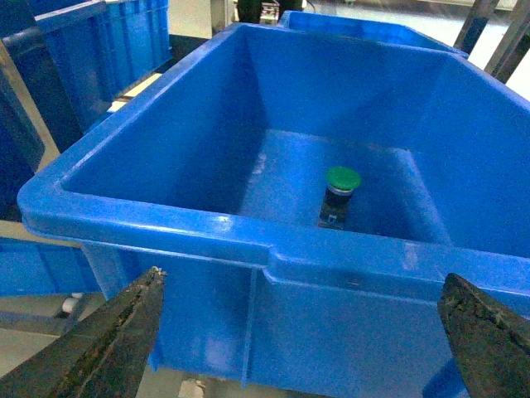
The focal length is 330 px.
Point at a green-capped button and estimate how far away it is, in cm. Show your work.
Position in the image: (341, 179)
Edges: (326, 178), (360, 178)
Apparent span = 360 - 326 = 34 px
True span: about 3.8 cm
Distance from the camera = focal length * true span / apparent span = 330 * 3.8 / 34 = 36.9 cm
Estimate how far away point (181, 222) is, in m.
0.141
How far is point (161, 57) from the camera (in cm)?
87.6
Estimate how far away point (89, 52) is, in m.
0.520
